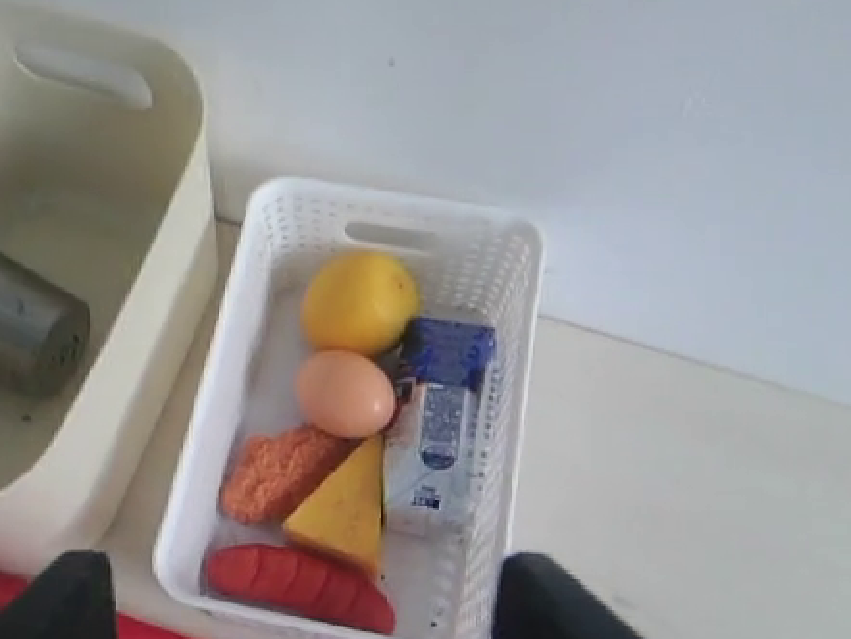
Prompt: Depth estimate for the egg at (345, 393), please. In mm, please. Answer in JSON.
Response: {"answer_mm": 470}

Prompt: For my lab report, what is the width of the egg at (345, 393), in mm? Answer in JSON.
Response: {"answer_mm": 50}

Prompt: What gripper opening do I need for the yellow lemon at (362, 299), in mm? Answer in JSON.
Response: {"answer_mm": 59}

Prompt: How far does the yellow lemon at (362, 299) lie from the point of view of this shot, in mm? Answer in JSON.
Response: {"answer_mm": 485}

